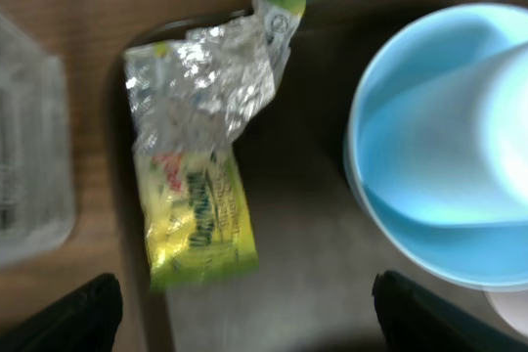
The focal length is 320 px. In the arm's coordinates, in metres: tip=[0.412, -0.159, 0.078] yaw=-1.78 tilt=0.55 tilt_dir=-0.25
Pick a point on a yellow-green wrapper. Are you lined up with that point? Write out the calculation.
Yellow-green wrapper: pixel (198, 228)
Going straight down, the gripper lands at: (239, 255)
Offset right in the picture ≈ -0.022 m
Offset up in the picture ≈ 0.013 m
Picture right, in the arm's axes = (cos(yaw), sin(yaw)) = (cos(-1.78), sin(-1.78)) = (-0.208, -0.978)
Picture up, in the arm's axes = (-sin(yaw), cos(yaw)) = (0.978, -0.208)
Move = offset right * picture right + offset up * picture up = -0.022 * (-0.208, -0.978) + 0.013 * (0.978, -0.208) = (0.017, 0.019) m
Target = tip + move = (0.412, -0.159) + (0.017, 0.019) = (0.429, -0.140) m
Length of the move = sqrt(0.017^2 + 0.019^2) = 0.025 m
Lined up (within 0.02 m)? 0.025 >= 0.02, so no
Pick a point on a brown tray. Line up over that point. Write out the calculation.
Brown tray: pixel (296, 307)
Going straight down, the gripper lands at: (239, 255)
Offset right in the picture ≈ 0.032 m
Offset up in the picture ≈ -0.031 m
Picture right, in the arm's axes = (cos(yaw), sin(yaw)) = (cos(-1.78), sin(-1.78)) = (-0.208, -0.978)
Picture up, in the arm's axes = (-sin(yaw), cos(yaw)) = (0.978, -0.208)
Move = offset right * picture right + offset up * picture up = 0.032 * (-0.208, -0.978) + (-0.031) * (0.978, -0.208) = (-0.037, -0.025) m
Target = tip + move = (0.412, -0.159) + (-0.037, -0.025) = (0.375, -0.184) m
Length of the move = sqrt((-0.037)^2 + (-0.025)^2) = 0.045 m
Lined up before the move (within 0.02 m)? 0.045 >= 0.02, so no
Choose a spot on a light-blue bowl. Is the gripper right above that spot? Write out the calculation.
Light-blue bowl: pixel (499, 257)
Going straight down, the gripper lands at: (239, 255)
Offset right in the picture ≈ 0.115 m
Offset up in the picture ≈ 0.003 m
Picture right, in the arm's axes = (cos(yaw), sin(yaw)) = (cos(-1.78), sin(-1.78)) = (-0.208, -0.978)
Picture up, in the arm's axes = (-sin(yaw), cos(yaw)) = (0.978, -0.208)
Move = offset right * picture right + offset up * picture up = 0.115 * (-0.208, -0.978) + 0.003 * (0.978, -0.208) = (-0.021, -0.113) m
Target = tip + move = (0.412, -0.159) + (-0.021, -0.113) = (0.391, -0.272) m
Length of the move = sqrt((-0.021)^2 + (-0.113)^2) = 0.115 m
Lined up (within 0.02 m)? 0.115 >= 0.02, so no
